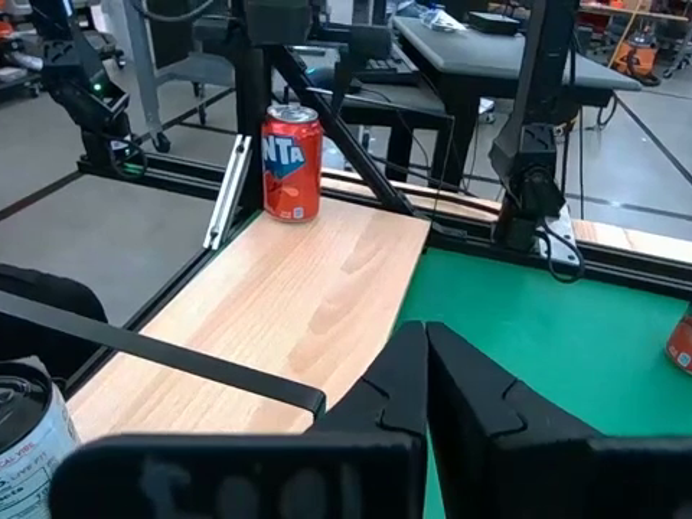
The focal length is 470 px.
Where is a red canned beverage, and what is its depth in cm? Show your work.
Pixel: (293, 131)
Opposite edges: (292, 105), (292, 221)
Size in the image = 221 - 105 = 116 px
Actual size ≈ 12.6 cm
Distance = focal length · actual size / size in the image = 470 · 12.6 / 116 = 51.1 cm
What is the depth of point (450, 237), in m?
0.623
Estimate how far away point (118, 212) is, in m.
2.109
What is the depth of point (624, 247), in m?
0.678
